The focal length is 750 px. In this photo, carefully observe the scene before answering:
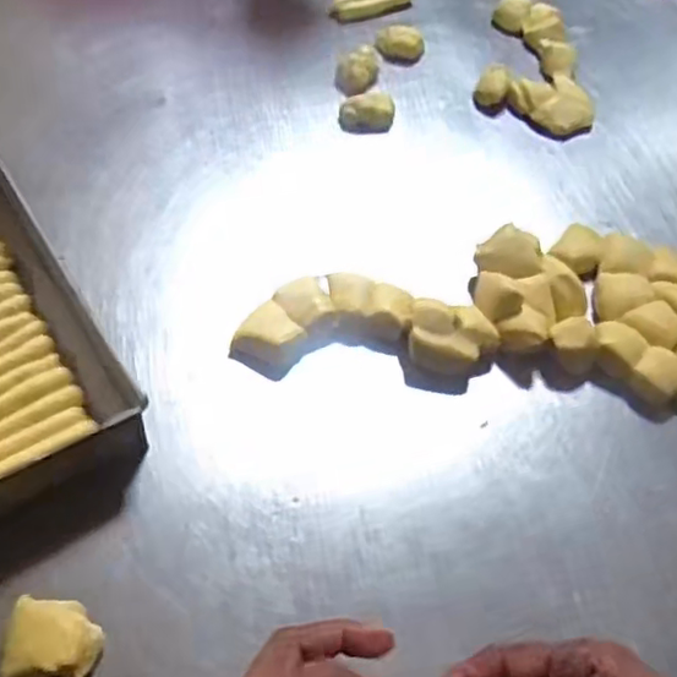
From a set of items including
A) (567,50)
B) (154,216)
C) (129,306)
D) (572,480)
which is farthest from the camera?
(567,50)

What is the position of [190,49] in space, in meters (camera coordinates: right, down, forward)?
(-0.158, -0.309, 0.794)

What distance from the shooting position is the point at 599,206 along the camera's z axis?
71.4cm

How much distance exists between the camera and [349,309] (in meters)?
0.576

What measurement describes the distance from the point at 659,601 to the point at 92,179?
55.7cm

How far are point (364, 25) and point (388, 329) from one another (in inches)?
18.01

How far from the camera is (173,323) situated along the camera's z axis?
0.580 meters

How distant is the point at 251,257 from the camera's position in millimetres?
636

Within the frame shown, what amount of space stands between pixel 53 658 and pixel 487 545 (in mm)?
272

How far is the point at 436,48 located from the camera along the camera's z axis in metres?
0.834

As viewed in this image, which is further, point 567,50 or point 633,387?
point 567,50

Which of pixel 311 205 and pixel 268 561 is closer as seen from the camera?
pixel 268 561

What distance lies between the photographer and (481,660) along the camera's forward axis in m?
0.329

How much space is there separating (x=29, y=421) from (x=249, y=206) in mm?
278

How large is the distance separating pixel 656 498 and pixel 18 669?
42.1 cm

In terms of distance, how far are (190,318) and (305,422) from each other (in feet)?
0.418

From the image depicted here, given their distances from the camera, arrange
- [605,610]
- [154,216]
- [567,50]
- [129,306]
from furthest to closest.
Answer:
[567,50] → [154,216] → [129,306] → [605,610]

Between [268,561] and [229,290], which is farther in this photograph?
[229,290]

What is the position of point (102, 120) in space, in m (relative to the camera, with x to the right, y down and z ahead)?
(-0.227, -0.209, 0.713)

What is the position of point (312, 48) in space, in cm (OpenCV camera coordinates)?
(-2.8, -31.9, 81.9)

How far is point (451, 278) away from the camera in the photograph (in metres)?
0.645

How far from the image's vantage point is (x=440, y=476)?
52.5 centimetres

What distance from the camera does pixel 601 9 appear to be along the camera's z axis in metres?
0.937
